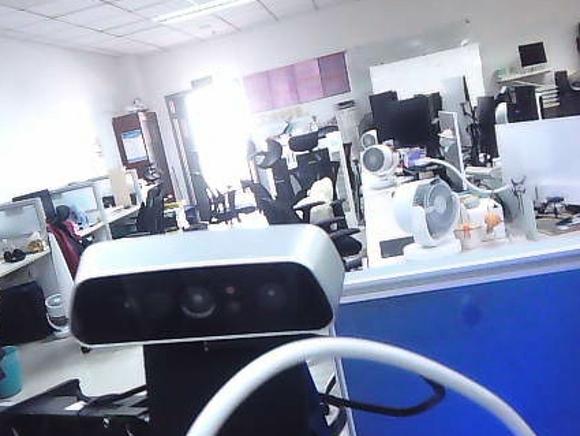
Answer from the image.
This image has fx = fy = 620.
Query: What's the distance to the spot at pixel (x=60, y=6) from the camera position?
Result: 4.93 m
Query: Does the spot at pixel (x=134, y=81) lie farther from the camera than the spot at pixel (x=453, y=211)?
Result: Yes
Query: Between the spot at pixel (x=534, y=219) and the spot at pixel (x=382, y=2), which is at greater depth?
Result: The spot at pixel (x=382, y=2)
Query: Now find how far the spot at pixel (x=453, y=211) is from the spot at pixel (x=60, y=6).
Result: 3.93 m
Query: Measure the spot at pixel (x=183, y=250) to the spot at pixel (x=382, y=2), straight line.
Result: 6.90 m
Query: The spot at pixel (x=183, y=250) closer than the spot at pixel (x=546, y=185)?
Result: Yes
